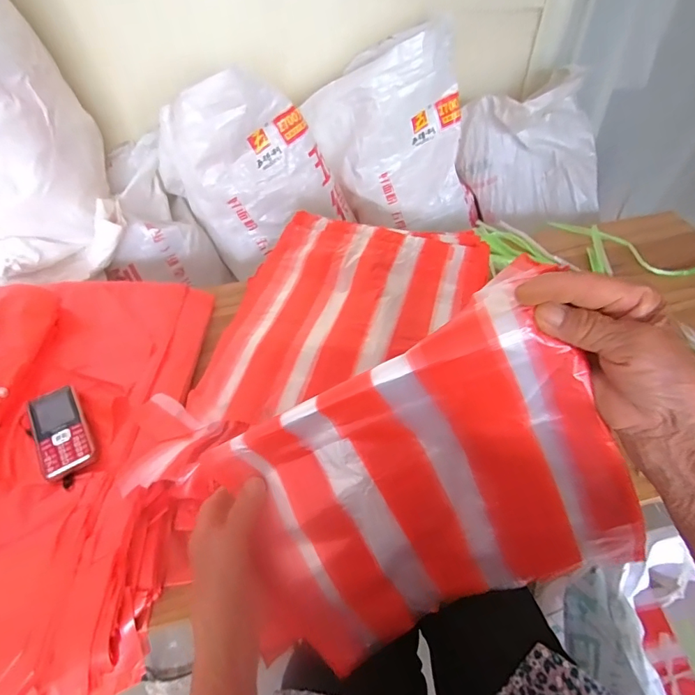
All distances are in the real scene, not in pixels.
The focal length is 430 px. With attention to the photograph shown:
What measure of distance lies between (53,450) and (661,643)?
0.903 meters

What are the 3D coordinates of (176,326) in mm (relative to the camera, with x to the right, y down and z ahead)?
(-249, -31, 622)

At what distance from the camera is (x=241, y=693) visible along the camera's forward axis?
292 mm

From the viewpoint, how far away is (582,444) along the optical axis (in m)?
0.294

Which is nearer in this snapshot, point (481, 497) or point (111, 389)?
point (481, 497)

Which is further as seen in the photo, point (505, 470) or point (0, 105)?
point (0, 105)

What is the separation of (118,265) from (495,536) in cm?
78.2

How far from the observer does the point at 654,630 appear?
0.662 m

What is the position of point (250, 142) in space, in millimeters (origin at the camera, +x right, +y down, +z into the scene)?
(-168, -357, 751)

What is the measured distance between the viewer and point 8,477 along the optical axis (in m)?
0.478

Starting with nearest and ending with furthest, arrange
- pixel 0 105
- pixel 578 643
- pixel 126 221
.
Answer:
pixel 578 643 < pixel 0 105 < pixel 126 221

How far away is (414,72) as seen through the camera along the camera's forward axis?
78.3cm

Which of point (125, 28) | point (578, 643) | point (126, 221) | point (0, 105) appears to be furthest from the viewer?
point (125, 28)

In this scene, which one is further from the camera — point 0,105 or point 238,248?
point 238,248

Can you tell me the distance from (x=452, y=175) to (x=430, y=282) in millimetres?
412

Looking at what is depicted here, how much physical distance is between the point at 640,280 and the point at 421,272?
0.413 metres

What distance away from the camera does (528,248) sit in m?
0.738

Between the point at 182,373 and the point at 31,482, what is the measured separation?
0.199 meters

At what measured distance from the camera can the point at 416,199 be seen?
952 millimetres

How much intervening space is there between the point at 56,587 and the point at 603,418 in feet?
1.583

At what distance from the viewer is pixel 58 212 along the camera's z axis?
72.1cm

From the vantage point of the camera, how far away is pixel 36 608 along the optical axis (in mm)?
384

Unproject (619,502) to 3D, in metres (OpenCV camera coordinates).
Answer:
(0.198, 0.112, 0.308)
